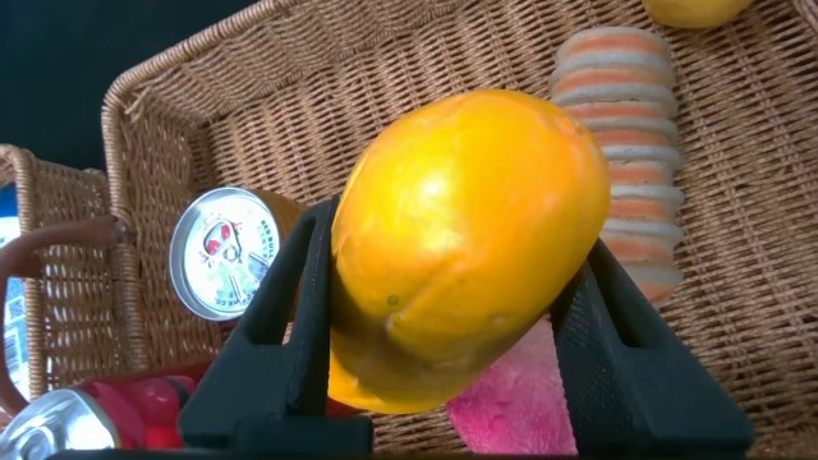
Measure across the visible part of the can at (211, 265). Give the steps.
Actual size ≈ 6.3 cm
Edges: (187, 308), (254, 191)
Size in pixels = √((254 − 187)² + (308 − 191)²) = 135 px
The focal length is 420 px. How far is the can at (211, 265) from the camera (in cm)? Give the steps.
Distance = focal length × actual size ÷ size in pixels = 420 × 6.3 ÷ 135 = 19.6 cm
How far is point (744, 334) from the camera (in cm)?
20.4
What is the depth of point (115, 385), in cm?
13.9
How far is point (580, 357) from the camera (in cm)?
9.8
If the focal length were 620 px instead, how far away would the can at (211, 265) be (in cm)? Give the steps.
Distance = focal length × actual size ÷ size in pixels = 620 × 6.3 ÷ 135 = 28.9 cm
